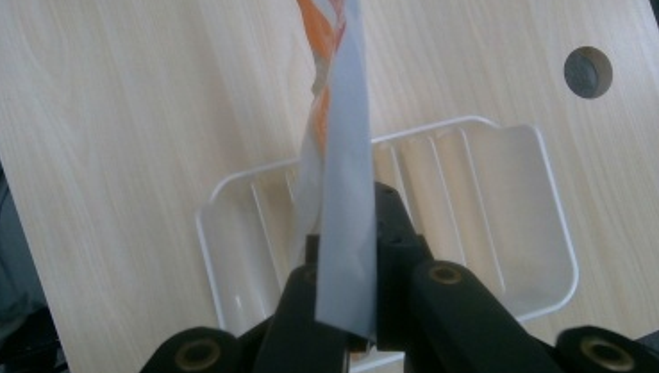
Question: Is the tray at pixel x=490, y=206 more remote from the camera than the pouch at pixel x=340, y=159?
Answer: Yes

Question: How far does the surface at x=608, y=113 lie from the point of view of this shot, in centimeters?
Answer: Depth: 37.0 cm.

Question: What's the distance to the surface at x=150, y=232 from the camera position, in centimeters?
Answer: I'd estimate 32.0 cm.

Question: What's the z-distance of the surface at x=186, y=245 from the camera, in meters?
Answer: It's roughly 0.322 m from the lens.

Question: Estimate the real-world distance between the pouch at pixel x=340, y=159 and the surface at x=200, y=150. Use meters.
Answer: 0.275 m or so.

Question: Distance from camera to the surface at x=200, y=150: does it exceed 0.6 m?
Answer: No

